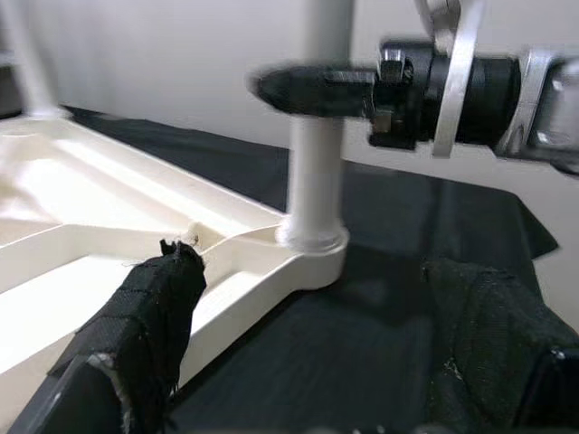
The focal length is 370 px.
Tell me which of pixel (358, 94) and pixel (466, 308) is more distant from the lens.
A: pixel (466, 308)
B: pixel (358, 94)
B
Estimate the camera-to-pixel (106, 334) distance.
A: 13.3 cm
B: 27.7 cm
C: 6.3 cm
C
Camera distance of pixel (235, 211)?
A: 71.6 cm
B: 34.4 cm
B
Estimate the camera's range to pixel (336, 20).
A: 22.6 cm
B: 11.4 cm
A
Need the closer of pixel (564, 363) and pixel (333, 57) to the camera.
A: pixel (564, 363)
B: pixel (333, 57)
A
